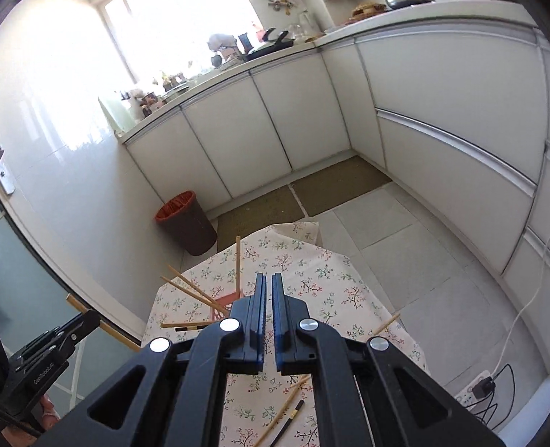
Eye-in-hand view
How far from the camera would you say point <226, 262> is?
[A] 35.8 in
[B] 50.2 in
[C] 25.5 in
[C]
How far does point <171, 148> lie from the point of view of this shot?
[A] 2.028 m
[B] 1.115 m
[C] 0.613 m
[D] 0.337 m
[B]
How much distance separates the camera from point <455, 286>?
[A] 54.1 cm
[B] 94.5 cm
[A]
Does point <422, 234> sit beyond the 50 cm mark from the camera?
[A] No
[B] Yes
[B]
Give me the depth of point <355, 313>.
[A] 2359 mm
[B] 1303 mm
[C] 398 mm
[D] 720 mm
[C]
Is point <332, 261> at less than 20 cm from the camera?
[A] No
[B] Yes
[A]
